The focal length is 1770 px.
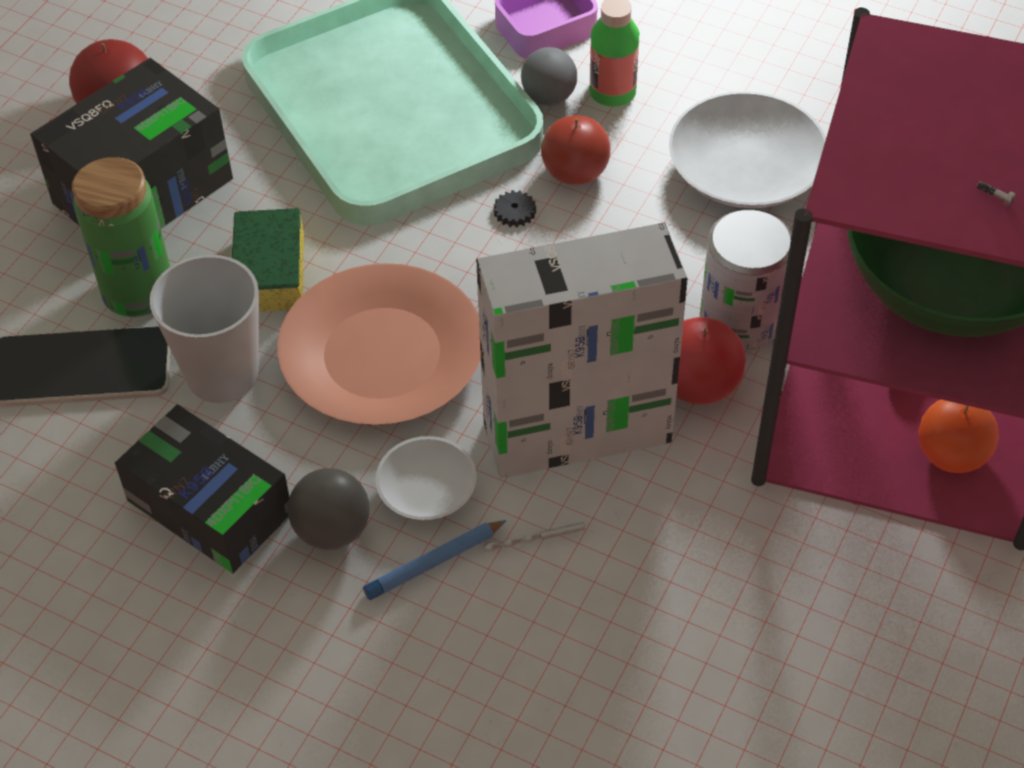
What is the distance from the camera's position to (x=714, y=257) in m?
1.505

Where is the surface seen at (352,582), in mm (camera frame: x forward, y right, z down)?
(1438, -130, 162)

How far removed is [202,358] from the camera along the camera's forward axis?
148.5 cm

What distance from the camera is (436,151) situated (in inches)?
68.13

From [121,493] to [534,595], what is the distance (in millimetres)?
363

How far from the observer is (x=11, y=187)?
171.3 cm

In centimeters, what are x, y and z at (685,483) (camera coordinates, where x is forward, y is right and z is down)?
(149.2, 14.7, 8.4)

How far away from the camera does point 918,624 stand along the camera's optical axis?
4.615ft

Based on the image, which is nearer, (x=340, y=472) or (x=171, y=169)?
(x=340, y=472)

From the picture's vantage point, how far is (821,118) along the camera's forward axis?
1.755m

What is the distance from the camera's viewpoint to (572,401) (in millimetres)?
1435

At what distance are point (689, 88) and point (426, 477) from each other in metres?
0.538

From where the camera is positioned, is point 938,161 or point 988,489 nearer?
point 938,161

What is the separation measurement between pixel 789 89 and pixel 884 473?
1.555 feet

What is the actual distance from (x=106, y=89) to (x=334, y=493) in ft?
1.637

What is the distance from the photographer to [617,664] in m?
1.389

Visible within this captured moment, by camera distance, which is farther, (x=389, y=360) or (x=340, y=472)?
(x=389, y=360)
